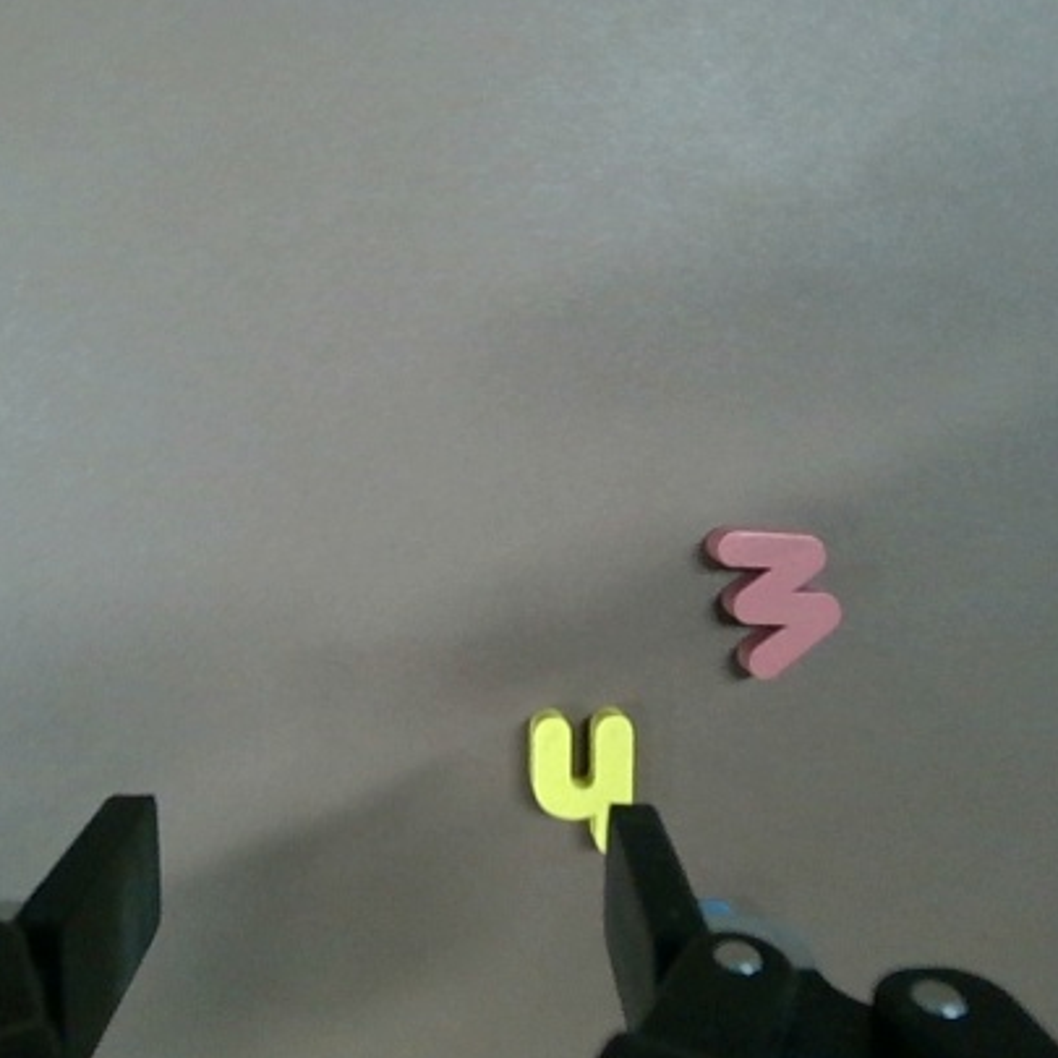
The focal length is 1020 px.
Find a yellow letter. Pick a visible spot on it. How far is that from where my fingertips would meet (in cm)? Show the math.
Where the fingertips would meet: pixel (380, 872), depth ≈ 16.4 cm
Yellow letter: pixel (578, 798), depth ≈ 23.3 cm
Ahead = object depth − fingertip depth = 23.3 − 16.4 = 6.9 cm
Right of the fingertips ≈ 4.1 cm
Down from the fingertips ≈ 0.9 cm
Distance = √(ahead² + right² + down²) = √(6.9² + 4.1² + 0.9²) = 8.1 cm
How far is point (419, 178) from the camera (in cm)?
22.3
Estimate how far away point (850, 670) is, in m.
0.241
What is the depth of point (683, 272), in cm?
22.8
